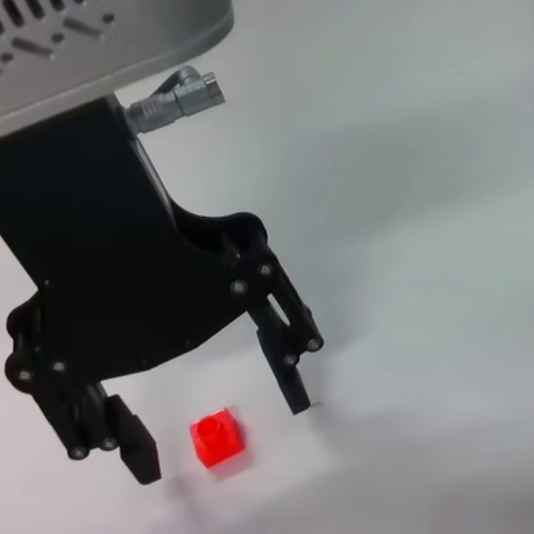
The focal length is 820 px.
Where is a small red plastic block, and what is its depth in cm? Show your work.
Pixel: (217, 435)
Edge pixels: (195, 448), (239, 426)
Apparent size = √((239 - 195)² + (448 - 426)²) = 49 px
Real size ≈ 1.7 cm
Distance from the camera = focal length · real size / apparent size = 820 · 1.7 / 49 = 28.4 cm
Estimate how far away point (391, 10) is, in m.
0.473
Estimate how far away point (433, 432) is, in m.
0.299
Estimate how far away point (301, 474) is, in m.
0.300
